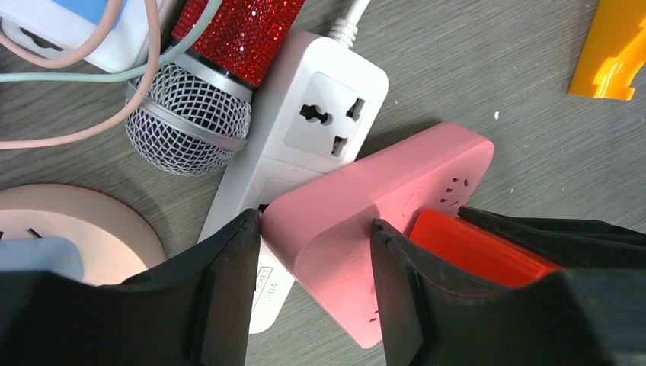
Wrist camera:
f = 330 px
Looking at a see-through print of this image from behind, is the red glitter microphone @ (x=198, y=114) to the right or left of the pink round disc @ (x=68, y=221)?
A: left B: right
A: left
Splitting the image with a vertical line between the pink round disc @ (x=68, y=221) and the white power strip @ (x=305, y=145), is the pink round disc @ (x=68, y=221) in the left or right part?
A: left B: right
A: left
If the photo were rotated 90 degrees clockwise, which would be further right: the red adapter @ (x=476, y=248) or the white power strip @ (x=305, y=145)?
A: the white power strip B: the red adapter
A: the white power strip
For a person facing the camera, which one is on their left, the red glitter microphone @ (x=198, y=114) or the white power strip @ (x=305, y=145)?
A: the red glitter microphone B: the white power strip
B: the white power strip
